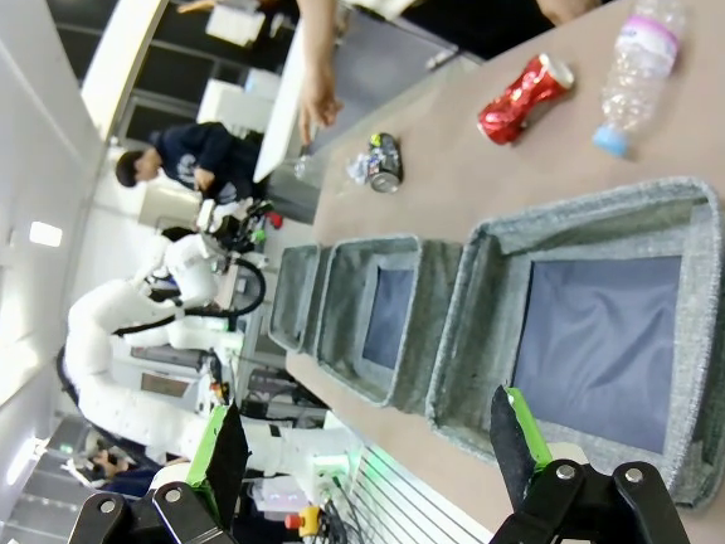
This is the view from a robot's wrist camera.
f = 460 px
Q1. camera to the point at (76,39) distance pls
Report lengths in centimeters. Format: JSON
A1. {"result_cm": 421.4}

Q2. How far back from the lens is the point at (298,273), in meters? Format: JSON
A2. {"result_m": 1.125}

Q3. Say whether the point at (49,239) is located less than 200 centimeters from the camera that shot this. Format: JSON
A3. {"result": false}

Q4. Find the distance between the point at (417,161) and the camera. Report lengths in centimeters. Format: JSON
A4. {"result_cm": 76.6}

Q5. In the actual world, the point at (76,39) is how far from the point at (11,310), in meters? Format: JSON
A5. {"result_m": 3.322}

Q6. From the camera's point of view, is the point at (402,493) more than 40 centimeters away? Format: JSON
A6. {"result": true}

